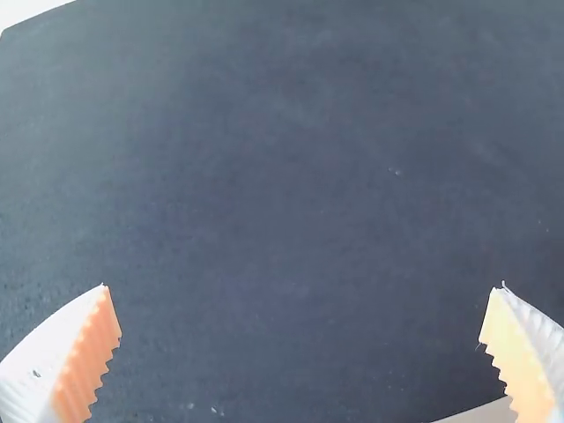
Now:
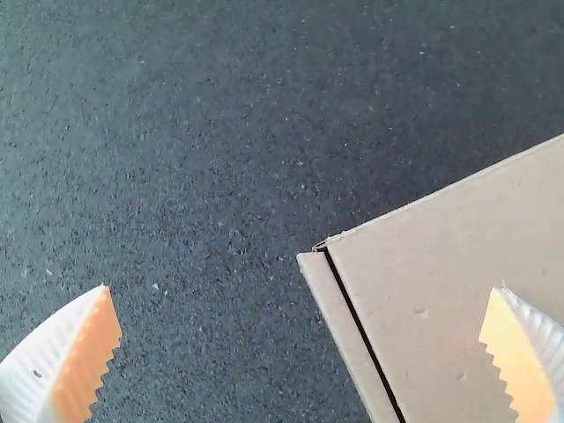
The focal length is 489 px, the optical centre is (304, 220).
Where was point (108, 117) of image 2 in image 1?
[274, 319]
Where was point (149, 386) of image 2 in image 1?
out of view
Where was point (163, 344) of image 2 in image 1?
out of view
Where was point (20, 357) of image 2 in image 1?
on the gripper
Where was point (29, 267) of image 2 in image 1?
[196, 403]
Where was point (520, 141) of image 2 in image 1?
hidden
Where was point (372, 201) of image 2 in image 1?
[437, 401]
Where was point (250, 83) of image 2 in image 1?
[374, 317]
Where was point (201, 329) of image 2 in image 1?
out of view
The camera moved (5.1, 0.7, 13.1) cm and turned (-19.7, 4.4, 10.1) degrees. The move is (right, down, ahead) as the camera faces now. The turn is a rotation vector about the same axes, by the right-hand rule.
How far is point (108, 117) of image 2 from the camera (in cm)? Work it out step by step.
In image 1: (274, 319)
Lens distortion: too large to triangulate
Estimated depth ~ 21.9 cm
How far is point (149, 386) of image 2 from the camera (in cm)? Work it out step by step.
In image 1: out of view, so can't triangulate
Estimated depth ~ 19.7 cm
